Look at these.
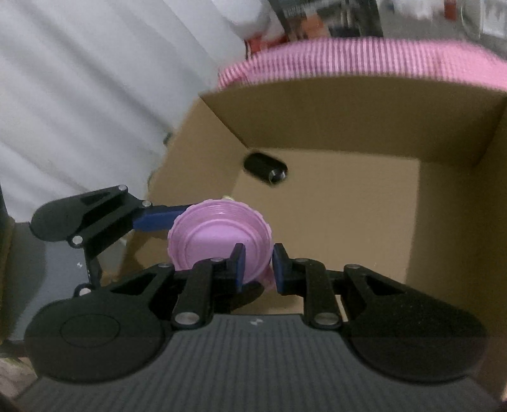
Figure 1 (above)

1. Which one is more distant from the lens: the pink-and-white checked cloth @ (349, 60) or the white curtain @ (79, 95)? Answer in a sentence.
Between the pink-and-white checked cloth @ (349, 60) and the white curtain @ (79, 95), the object deeper in the scene is the white curtain.
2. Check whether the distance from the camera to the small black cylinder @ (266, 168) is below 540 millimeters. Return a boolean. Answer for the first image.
True
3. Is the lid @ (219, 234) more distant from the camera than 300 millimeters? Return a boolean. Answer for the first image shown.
False
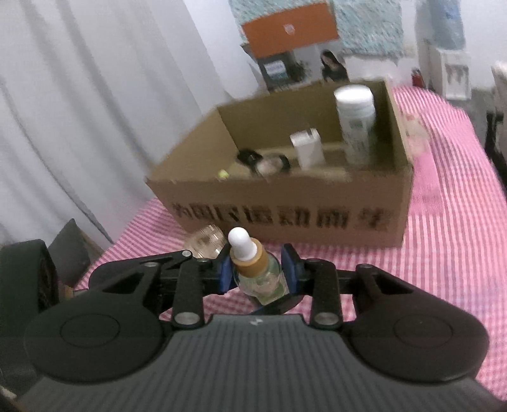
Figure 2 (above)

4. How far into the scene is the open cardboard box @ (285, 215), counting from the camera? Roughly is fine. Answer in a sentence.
From the lens, the open cardboard box @ (285, 215) is about 238 millimeters away.
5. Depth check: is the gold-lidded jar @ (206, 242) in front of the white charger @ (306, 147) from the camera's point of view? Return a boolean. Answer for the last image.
True
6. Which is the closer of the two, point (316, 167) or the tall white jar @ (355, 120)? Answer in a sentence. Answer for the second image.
Comparing point (316, 167) and the tall white jar @ (355, 120), the smaller distance from the camera belongs to the tall white jar @ (355, 120).
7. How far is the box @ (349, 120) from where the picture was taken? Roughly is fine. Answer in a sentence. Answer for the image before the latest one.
The range from the camera to the box @ (349, 120) is 219 millimeters.
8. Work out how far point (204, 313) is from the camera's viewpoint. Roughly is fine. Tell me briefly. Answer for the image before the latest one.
Point (204, 313) sits 60 millimeters from the camera.
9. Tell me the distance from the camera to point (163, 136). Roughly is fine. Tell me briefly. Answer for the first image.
The distance from the camera to point (163, 136) is 1240 millimeters.
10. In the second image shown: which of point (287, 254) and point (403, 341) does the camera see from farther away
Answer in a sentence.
Of point (287, 254) and point (403, 341), the more remote from the camera is point (287, 254).
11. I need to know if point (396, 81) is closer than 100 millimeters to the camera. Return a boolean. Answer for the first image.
False
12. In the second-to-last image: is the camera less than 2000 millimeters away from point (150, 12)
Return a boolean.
True
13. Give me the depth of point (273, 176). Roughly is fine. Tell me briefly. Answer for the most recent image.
The camera depth at point (273, 176) is 202 millimeters.
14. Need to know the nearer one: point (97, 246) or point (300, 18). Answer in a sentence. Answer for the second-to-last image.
Between point (97, 246) and point (300, 18), the one that comes first in depth is point (97, 246).
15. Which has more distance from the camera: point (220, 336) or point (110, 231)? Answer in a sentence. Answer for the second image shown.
Ranking point (110, 231) and point (220, 336) by depth, the farther comes out as point (110, 231).
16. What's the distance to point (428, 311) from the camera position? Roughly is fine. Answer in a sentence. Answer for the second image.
Seen from the camera, point (428, 311) lies at a depth of 50 millimeters.
